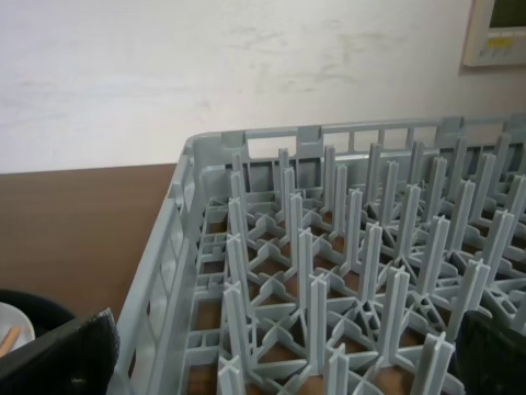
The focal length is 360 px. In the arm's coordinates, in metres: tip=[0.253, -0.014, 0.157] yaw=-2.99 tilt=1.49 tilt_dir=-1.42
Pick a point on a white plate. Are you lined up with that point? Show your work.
White plate: at (1, 317)
Where the gripper would land if lowered straight down: below the picture
Gap right in the picture ≈ -0.248 m
Gap up in the picture ≈ 0.144 m
Picture right, in the arm's axes = (cos(yaw), sin(yaw)) = (cos(-2.99), sin(-2.99)) = (-0.989, -0.151)
Picture up, in the arm's axes = (-sin(yaw), cos(yaw)) = (0.151, -0.989)
Move = gap right × picture right + gap up × picture up = -0.248 × (-0.989, -0.151) + 0.144 × (0.151, -0.989) = (0.267, -0.105) m
New position = tip + move = (0.253, -0.014) + (0.267, -0.105) = (0.520, -0.119) m
Length of the move = √(0.267² + (-0.105)²) = 0.287 m
Lined up (within 0.02 m)? 0.287 ≥ 0.02, so no
